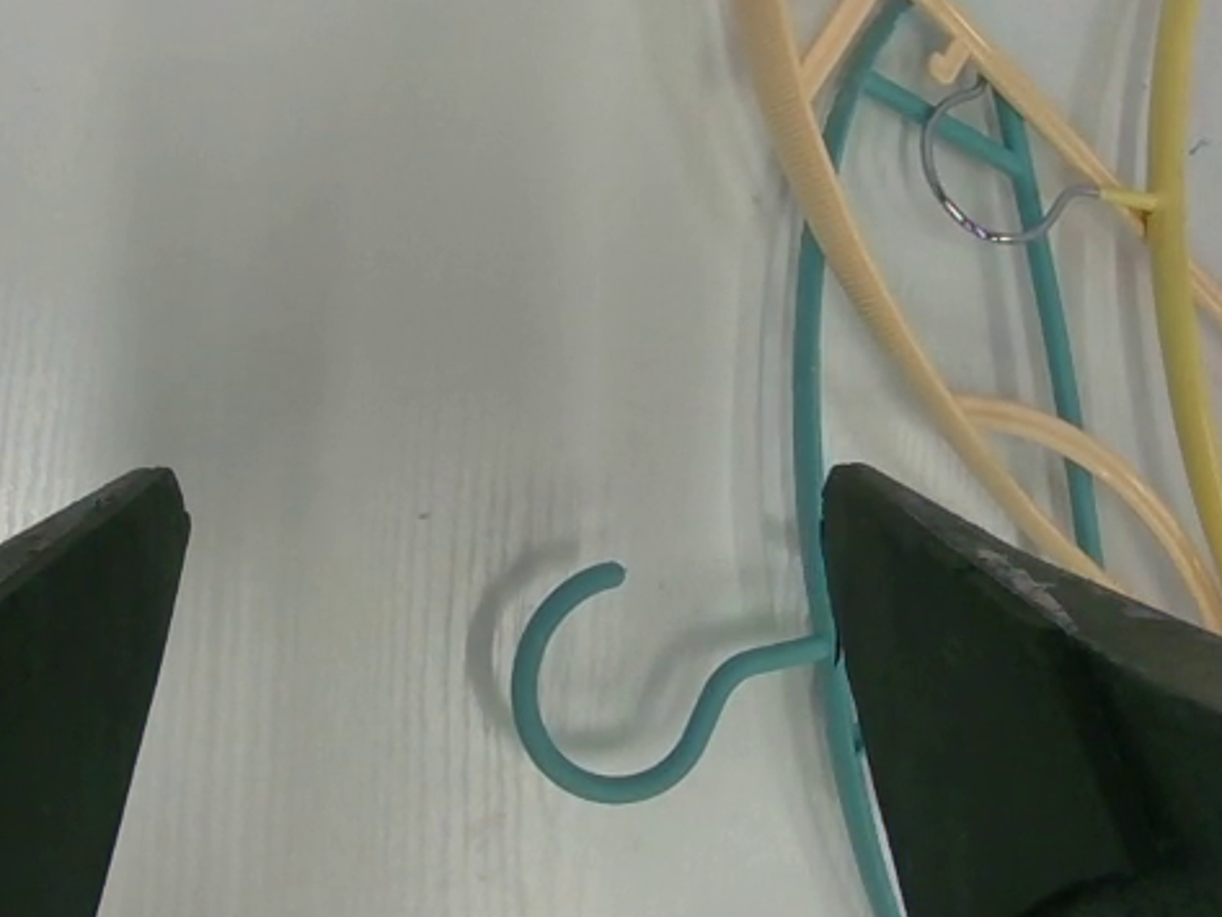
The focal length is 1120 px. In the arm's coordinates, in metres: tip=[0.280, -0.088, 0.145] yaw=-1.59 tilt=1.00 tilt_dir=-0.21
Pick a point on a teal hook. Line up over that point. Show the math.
Teal hook: at (613, 789)
Spot straight below the gripper: (350, 475)
Gap right in the picture ≈ 0.062 m
Gap up in the picture ≈ -0.077 m
Picture right, in the arm's axes = (cos(yaw), sin(yaw)) = (cos(-1.59), sin(-1.59)) = (-0.019, -1.000)
Picture up, in the arm's axes = (-sin(yaw), cos(yaw)) = (1.000, -0.019)
Move = gap right · picture right + gap up · picture up = 0.062 · (-0.019, -1.000) + (-0.077) · (1.000, -0.019) = (-0.078, -0.061) m
New position = tip + move = (0.280, -0.088) + (-0.078, -0.061) = (0.202, -0.149) m
Distance to move = √((-0.078)² + (-0.061)²) = 0.099 m
Lined up before the move (within 0.02 m)? 0.099 ≥ 0.02, so no
